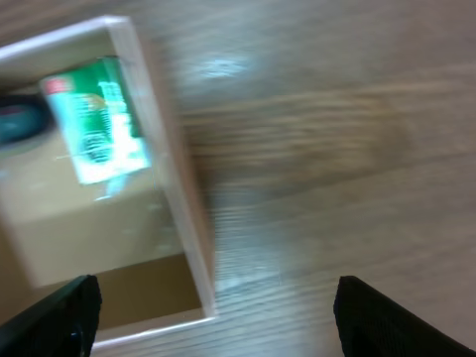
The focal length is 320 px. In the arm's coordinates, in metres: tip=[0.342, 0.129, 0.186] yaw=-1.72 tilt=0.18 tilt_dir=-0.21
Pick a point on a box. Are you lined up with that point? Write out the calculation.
Box: pixel (9, 229)
Spot straight below the gripper: (211, 163)
Gap right in the image ≈ -0.189 m
Gap up in the image ≈ -0.064 m
Image right, in the arm's axes = (cos(yaw), sin(yaw)) = (cos(-1.72), sin(-1.72)) = (-0.149, -0.989)
Image up, in the arm's axes = (-sin(yaw), cos(yaw)) = (0.989, -0.149)
Move = gap right × image right + gap up × image up = -0.189 × (-0.149, -0.989) + (-0.064) × (0.989, -0.149) = (-0.035, 0.196) m
Target = tip + move = (0.342, 0.129) + (-0.035, 0.196) = (0.307, 0.325) m
Distance to move = √((-0.035)² + 0.196²) = 0.199 m
Lined up (within 0.02 m)? 0.199 ≥ 0.02, so no
